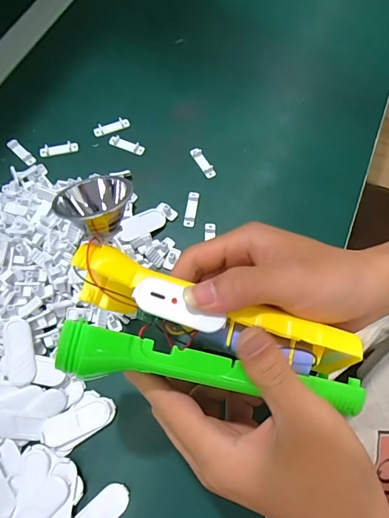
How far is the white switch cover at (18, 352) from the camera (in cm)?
28.1
